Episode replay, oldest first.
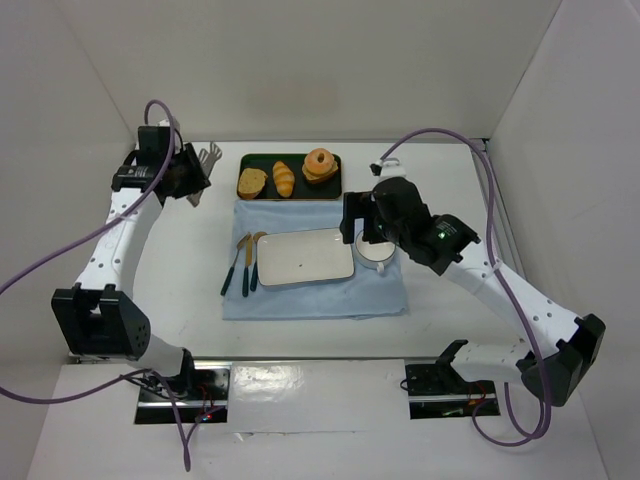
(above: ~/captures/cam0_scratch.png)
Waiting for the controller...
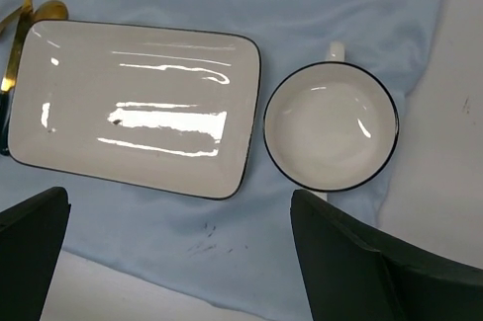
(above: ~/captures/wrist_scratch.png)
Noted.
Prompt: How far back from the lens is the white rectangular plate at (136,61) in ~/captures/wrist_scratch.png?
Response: approximately 38.9 cm

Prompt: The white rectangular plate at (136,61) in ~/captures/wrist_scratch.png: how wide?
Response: approximately 15.3 cm

